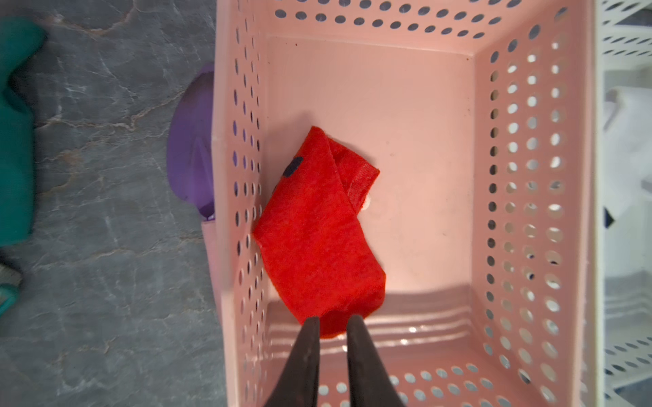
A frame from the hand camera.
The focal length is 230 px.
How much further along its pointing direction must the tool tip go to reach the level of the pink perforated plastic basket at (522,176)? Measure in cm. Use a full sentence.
The gripper's remaining advance to be level with the pink perforated plastic basket at (522,176) is 10.0 centimetres.
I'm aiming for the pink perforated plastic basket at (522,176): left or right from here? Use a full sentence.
With the gripper as reference, the pink perforated plastic basket at (522,176) sits to the right.
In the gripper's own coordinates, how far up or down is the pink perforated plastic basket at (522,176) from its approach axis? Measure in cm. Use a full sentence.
The gripper's vertical error to the pink perforated plastic basket at (522,176), expressed in its own frame, is 2.5 centimetres up.
